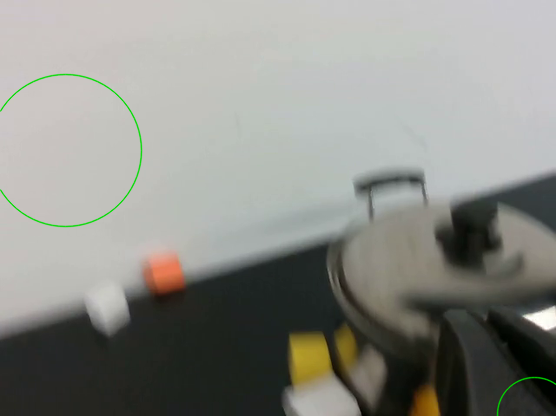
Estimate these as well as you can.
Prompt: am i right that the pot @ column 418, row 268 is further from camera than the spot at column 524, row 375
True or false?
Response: true

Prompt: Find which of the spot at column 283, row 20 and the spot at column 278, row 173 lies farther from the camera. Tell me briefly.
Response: That would be the spot at column 278, row 173.

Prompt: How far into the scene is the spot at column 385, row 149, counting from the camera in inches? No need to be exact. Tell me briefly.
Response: Looks like 29 in.

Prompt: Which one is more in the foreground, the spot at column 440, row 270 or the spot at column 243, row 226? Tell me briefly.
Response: The spot at column 440, row 270, by the look of it.

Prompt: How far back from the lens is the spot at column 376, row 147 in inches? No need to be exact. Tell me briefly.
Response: About 28 in from the camera.

